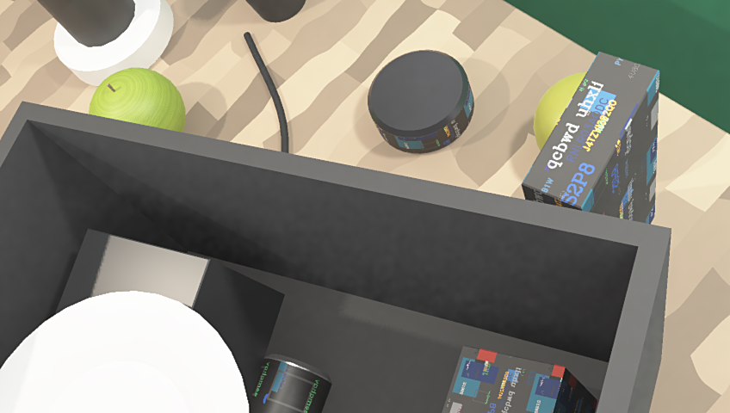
<question>Estimate the camera's range to the can at (421, 101). Use centimeters.</question>
<answer>The range from the camera to the can at (421, 101) is 66.8 cm.</answer>
<question>Depth of the point at (479, 21) from the viewer (centimeters)?</question>
<answer>From the viewpoint of this photo, the point at (479, 21) is 72.9 cm away.</answer>
<question>Give me the direct distance from the point at (333, 144) to the can at (421, 101). Use centimeters.</question>
<answer>The distance separating the point at (333, 144) and the can at (421, 101) is roughly 9.3 cm.</answer>
<question>Find the distance between the point at (234, 297) and the camera. Use centimeters.</question>
<answer>Relative to the camera, the point at (234, 297) sits at a depth of 53.7 cm.</answer>
<question>Does the point at (333, 144) fall at a range of less than 100 cm from the camera?</question>
<answer>Yep</answer>
<question>What's the distance to the point at (695, 389) from the camera position (centimeters)?</question>
<answer>The depth at the point at (695, 389) is 54.8 cm.</answer>
